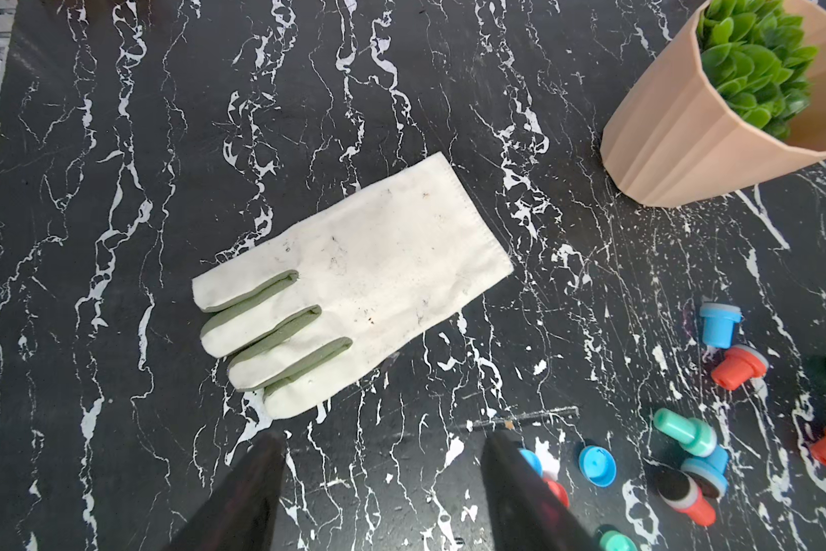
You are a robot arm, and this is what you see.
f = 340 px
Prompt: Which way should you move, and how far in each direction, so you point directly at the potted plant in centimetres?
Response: Depth aside, aligning with the potted plant needs a move of 26.6 cm to the right and 7.6 cm up.

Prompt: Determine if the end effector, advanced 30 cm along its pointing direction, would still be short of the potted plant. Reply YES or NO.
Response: NO

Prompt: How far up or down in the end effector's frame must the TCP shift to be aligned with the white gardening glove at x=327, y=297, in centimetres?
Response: For the arm to point straight at the white gardening glove at x=327, y=297, its up/down shift in the tool frame is 6.7 cm down.

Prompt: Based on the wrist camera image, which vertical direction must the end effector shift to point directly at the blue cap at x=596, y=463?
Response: In the camera picture, the jaws need to travel toward the blue cap at x=596, y=463 by going down.

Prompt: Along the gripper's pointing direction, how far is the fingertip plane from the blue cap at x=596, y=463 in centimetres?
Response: Only counting the approach direction, the blue cap at x=596, y=463 is forward of the fingertip plane by 11.1 cm.

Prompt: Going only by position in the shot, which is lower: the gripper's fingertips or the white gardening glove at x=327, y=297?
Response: The gripper's fingertips are lower in the shot.

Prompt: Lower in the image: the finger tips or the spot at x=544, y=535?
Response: In the image, the spot at x=544, y=535 appears lower than the finger tips.

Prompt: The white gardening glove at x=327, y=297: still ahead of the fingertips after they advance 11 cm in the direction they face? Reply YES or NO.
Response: YES

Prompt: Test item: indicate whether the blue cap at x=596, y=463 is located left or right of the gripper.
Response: The side of the gripper that the blue cap at x=596, y=463 is on is the right.

